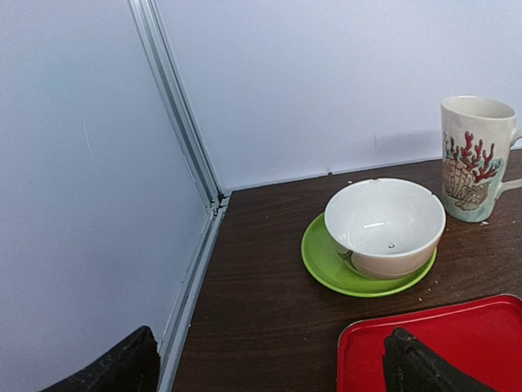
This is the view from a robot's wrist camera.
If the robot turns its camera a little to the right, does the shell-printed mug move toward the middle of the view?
Yes.
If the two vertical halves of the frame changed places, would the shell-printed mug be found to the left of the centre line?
Yes.
